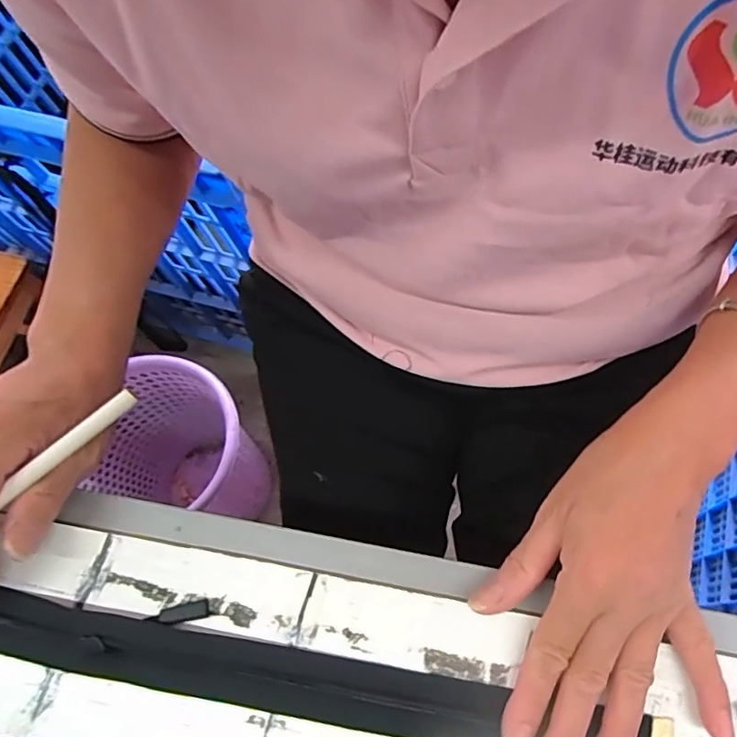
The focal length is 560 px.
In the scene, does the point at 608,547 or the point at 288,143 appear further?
the point at 288,143

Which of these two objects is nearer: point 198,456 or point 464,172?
point 464,172

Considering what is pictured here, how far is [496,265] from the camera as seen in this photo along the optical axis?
0.30 m

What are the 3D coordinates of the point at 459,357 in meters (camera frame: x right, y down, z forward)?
(0.063, -0.005, 0.364)

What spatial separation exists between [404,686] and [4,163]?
769 millimetres

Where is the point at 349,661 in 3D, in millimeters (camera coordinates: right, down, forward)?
(-8, 147, 268)

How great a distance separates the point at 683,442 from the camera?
0.791 ft

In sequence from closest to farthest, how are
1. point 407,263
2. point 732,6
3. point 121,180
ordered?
point 732,6
point 407,263
point 121,180

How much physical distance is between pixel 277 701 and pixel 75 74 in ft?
1.06

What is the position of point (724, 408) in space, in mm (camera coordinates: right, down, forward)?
(180, 20, 254)

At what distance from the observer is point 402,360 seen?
0.39 m

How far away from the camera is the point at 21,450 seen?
12.31 inches

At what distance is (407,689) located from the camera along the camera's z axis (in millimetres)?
258

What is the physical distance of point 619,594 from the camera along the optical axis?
223mm

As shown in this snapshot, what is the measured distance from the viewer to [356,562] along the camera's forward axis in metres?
0.31

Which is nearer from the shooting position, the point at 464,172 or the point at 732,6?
the point at 732,6

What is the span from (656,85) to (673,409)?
0.14m

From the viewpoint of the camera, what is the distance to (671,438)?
243 millimetres

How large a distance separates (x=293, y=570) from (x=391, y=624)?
2.32 inches

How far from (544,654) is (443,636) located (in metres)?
0.05

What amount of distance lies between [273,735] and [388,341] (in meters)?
0.24

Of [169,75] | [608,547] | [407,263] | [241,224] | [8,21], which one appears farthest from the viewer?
[8,21]

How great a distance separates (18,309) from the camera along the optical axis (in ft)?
2.77
